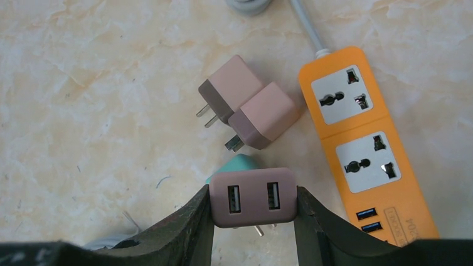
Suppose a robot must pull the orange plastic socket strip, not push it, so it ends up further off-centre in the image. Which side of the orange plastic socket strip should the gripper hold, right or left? right
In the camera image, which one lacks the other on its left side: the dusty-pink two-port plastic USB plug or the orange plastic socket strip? the dusty-pink two-port plastic USB plug
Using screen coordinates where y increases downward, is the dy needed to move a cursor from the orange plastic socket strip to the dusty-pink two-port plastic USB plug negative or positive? positive
